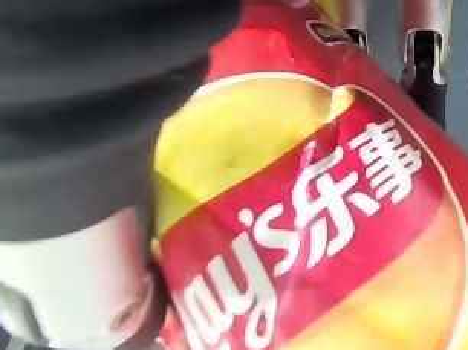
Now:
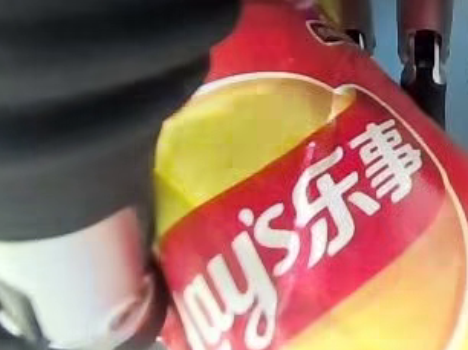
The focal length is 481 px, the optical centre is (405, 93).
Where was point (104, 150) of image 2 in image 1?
on the gripper
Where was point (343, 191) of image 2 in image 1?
moved
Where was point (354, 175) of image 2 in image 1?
moved
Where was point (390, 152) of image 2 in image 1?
moved
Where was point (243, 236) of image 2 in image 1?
moved
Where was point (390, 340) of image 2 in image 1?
moved
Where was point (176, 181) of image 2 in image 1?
moved
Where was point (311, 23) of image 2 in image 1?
on the gripper
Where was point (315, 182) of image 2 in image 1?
moved
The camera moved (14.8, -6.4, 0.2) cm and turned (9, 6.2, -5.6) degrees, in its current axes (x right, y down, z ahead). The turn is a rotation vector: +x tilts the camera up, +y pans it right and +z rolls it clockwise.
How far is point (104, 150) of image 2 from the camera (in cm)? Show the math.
Same point in image 1: it moves with the camera, so can't triangulate
Depth by eye ≈ 6.1 cm
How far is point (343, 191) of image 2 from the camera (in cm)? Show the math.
Same point in image 1: it moved, so can't triangulate
Depth by eye ≈ 8.1 cm
